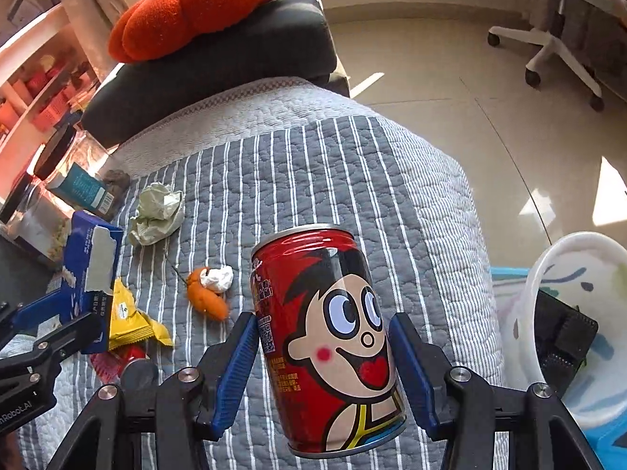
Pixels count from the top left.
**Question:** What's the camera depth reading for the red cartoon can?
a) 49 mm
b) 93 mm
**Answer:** b) 93 mm

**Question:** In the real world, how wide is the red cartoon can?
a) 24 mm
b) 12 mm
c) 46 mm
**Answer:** c) 46 mm

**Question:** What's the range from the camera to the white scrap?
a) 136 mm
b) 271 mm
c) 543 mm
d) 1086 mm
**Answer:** b) 271 mm

